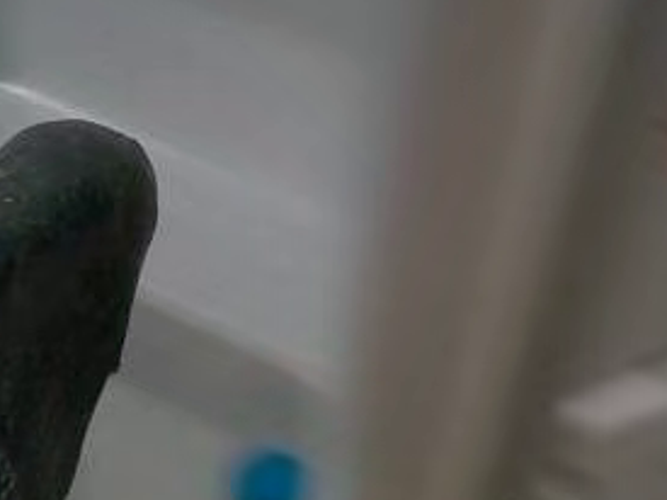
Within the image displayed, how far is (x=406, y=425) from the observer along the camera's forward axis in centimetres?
27.1

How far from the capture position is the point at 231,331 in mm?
294

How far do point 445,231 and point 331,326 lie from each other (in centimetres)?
7.5

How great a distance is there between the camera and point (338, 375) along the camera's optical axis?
272 millimetres

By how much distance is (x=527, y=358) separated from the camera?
0.877 feet

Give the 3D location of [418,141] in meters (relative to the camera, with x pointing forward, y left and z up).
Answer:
(0.203, -0.018, 0.023)

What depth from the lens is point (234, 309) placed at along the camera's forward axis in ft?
0.975

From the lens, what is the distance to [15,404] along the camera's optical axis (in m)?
0.071

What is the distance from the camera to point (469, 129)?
206 millimetres

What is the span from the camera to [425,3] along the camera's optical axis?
7.15 inches

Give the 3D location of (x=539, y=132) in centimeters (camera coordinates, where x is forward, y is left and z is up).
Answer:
(21.3, -4.6, 2.6)

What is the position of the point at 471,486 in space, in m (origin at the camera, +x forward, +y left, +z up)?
(0.301, -0.042, -0.071)

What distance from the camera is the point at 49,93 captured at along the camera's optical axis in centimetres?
37.1
